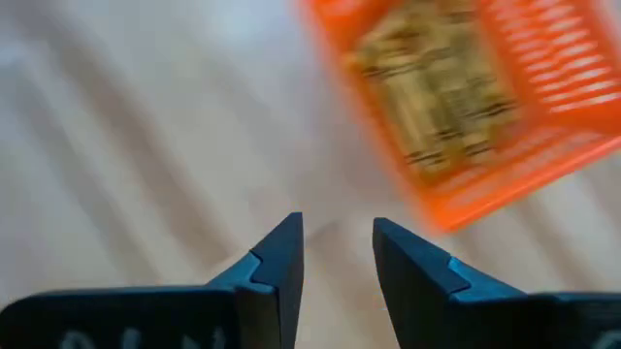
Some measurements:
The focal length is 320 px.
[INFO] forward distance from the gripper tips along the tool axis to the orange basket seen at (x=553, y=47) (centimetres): 8.6
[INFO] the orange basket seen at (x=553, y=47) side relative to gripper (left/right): right
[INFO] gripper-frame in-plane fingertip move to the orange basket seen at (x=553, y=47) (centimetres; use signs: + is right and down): 11.8, -6.2
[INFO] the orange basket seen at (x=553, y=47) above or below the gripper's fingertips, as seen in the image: above
